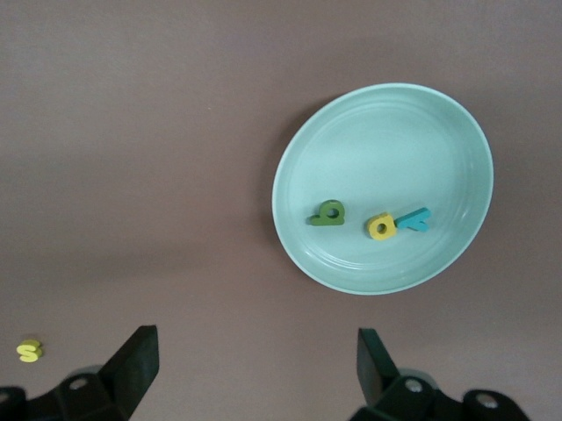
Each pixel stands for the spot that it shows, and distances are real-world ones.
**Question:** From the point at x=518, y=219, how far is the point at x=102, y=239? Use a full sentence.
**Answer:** The real-world distance between the point at x=518, y=219 and the point at x=102, y=239 is approximately 41.9 centimetres.

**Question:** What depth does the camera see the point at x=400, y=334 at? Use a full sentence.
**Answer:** The range from the camera to the point at x=400, y=334 is 39.0 centimetres.

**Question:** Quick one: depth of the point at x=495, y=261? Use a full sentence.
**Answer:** The range from the camera to the point at x=495, y=261 is 36.0 centimetres.

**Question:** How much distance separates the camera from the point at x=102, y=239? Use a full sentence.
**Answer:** The distance between the lens and the point at x=102, y=239 is 33.3 centimetres.

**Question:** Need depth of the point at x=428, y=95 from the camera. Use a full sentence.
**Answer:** In camera coordinates, the point at x=428, y=95 has a depth of 27.2 centimetres.

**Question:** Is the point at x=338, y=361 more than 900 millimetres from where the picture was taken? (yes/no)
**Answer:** No

